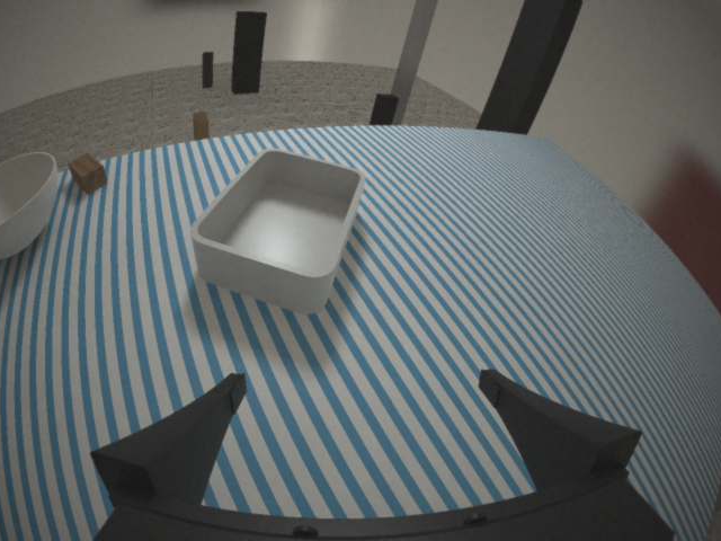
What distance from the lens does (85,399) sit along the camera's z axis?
19.3 cm

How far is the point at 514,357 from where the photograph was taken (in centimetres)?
33.5

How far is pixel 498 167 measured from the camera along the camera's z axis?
0.70m

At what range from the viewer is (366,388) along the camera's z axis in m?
0.28

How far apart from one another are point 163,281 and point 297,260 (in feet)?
0.48

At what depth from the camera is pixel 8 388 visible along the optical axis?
0.529 ft

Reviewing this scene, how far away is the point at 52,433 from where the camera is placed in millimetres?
161

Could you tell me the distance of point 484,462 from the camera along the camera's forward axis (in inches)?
9.72

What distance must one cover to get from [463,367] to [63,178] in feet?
2.09

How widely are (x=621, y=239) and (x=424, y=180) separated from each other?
0.58 meters

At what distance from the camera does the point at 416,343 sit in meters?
0.32

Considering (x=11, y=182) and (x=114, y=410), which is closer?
(x=114, y=410)

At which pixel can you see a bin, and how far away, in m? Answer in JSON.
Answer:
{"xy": [279, 227], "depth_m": 0.384}

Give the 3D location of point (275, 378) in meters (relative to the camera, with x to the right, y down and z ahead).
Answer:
(-0.072, 0.092, 0.262)

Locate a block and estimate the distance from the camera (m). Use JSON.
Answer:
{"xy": [88, 174], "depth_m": 0.333}

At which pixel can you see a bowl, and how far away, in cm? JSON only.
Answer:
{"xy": [0, 204], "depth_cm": 25.9}

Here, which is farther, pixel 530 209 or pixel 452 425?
pixel 530 209

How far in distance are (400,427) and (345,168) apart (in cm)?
31.1

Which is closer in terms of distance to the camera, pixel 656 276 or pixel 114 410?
pixel 114 410

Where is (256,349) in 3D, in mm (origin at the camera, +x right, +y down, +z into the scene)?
(-92, 71, 275)
